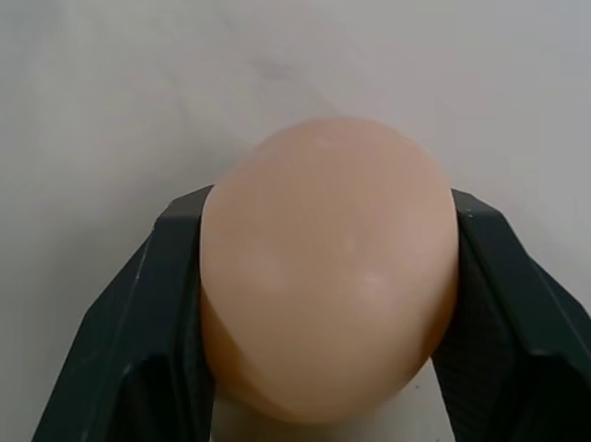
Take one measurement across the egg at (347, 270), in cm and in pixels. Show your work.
Physical size ≈ 3.5 cm
Edge pixels: (200, 270), (456, 270)
Apparent size = 456 − 200 = 256 px
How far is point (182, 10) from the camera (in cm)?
16.6
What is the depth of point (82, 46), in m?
0.150
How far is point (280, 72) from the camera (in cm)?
15.1
